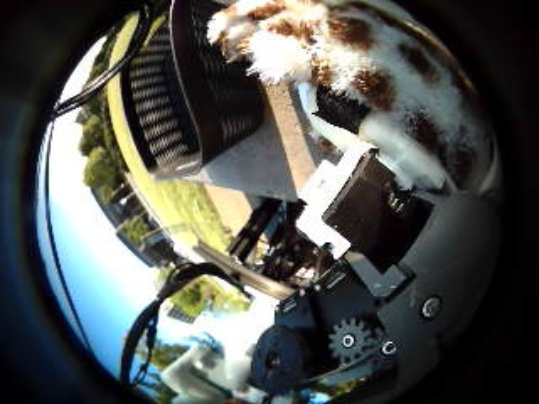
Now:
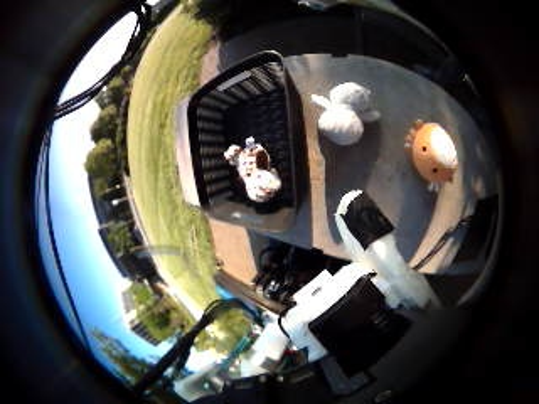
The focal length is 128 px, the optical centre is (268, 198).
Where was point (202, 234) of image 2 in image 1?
[205, 206]
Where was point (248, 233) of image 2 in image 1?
[246, 196]
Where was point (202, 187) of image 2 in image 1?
[146, 148]
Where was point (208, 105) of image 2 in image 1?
[142, 64]
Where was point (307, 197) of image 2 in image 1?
[269, 120]
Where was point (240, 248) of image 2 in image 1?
[242, 212]
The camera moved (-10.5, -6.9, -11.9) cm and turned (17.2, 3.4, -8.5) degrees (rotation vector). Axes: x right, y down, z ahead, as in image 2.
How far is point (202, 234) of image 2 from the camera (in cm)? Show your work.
In image 1: (205, 206)
Lens distortion: too large to triangulate
Depth: about 185.4 cm
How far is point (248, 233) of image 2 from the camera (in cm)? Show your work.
In image 1: (246, 196)
Lens distortion: small
Without the rotation = (246, 196) rotated by (-17.2, -3.4, 8.5) degrees = (235, 231)
Parallax in x = 235 - 248 = -13 px
Pixels from centre = 235 - 268 = -33 px
Depth = (focal length * move right - pixels from centre * move ahead) / parallax = (128 * (-10.5) - (-33) * (-11.9)) / (-13) = (-1344 - 392.7) / (-13) = -1736.7 / (-13) = 133.6 cm
